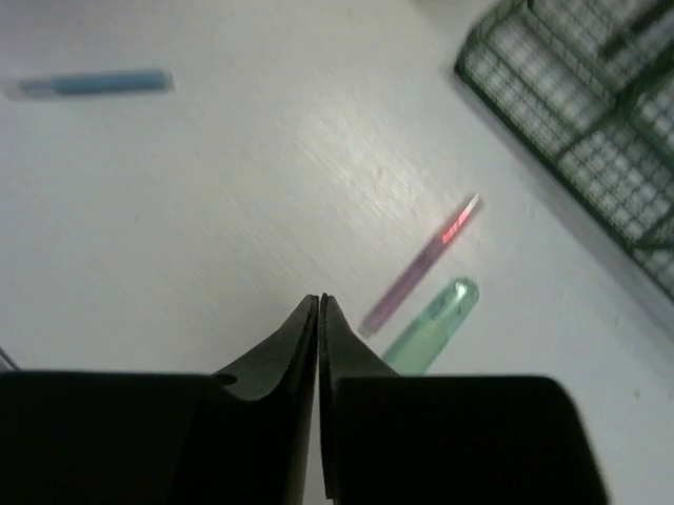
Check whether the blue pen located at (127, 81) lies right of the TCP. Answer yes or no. no
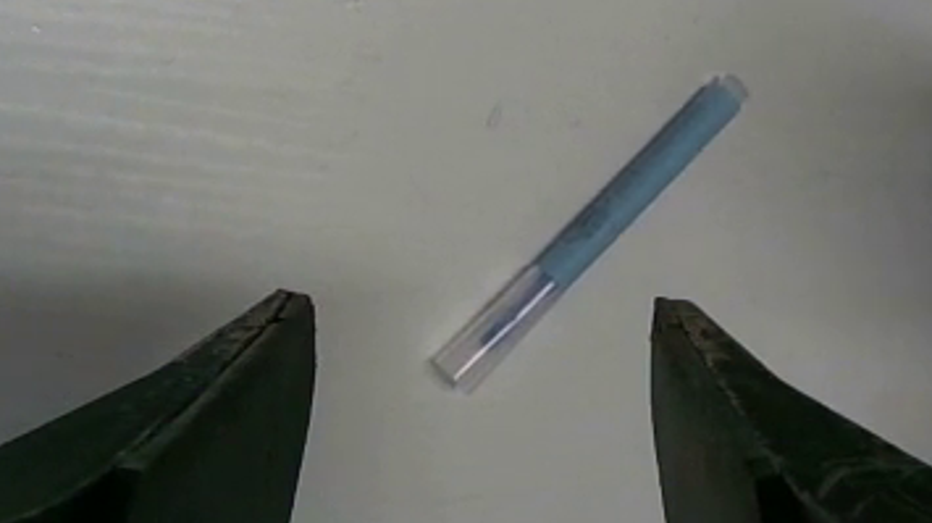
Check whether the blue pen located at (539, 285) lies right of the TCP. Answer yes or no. yes
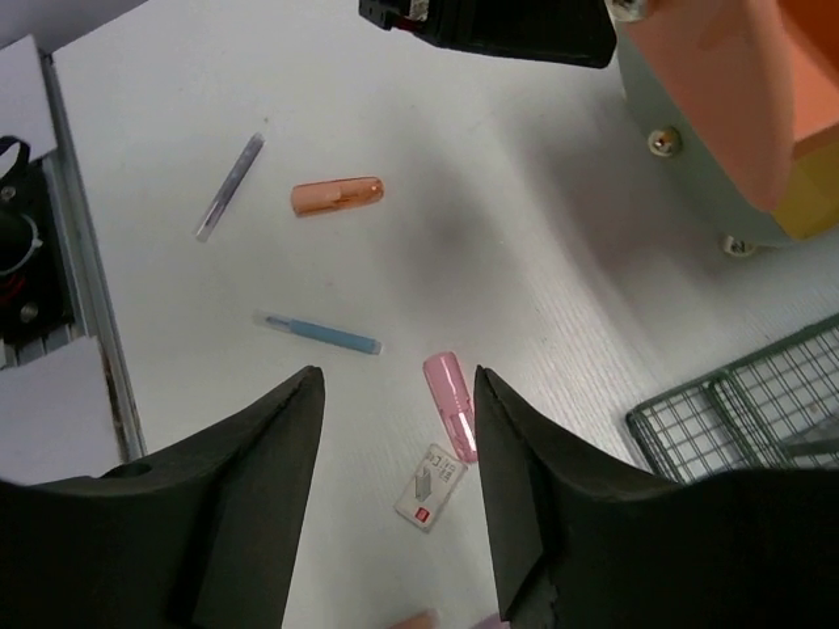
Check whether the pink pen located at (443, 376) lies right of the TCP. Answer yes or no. yes
